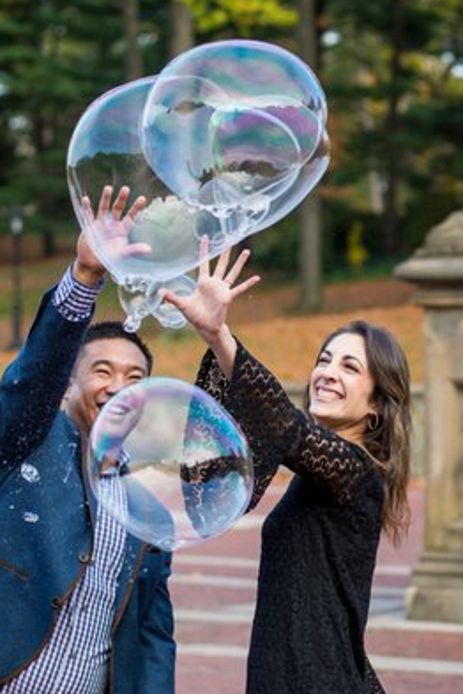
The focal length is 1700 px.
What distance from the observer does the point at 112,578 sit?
3.66m

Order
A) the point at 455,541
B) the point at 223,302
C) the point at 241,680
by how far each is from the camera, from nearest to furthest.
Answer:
the point at 223,302 → the point at 241,680 → the point at 455,541

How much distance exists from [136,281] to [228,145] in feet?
2.27

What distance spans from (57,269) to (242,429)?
4637cm

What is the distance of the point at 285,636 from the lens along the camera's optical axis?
12.5 ft

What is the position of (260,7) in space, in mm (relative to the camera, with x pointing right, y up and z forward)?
(522, 6105, 30832)

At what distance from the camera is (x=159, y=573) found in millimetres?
3795

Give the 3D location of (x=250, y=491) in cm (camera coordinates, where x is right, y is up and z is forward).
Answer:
(4, -32, 374)

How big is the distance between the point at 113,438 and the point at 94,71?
1744 inches

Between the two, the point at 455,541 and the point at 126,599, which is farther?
the point at 455,541

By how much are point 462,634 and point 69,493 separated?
7.60 metres

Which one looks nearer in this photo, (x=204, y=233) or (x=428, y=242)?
(x=204, y=233)

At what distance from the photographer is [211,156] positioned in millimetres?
4089

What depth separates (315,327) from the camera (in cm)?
3232

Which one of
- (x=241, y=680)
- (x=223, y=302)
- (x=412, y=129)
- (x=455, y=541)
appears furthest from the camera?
(x=412, y=129)

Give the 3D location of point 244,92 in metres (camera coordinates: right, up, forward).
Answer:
(0.03, 0.63, 4.21)

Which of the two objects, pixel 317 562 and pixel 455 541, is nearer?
pixel 317 562

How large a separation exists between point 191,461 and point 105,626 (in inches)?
16.2

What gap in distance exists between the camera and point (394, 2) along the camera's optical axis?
42.6 m

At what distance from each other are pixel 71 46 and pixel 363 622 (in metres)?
63.4

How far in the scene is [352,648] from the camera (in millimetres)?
3891

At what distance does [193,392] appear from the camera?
371cm

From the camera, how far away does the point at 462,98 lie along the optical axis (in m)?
41.9
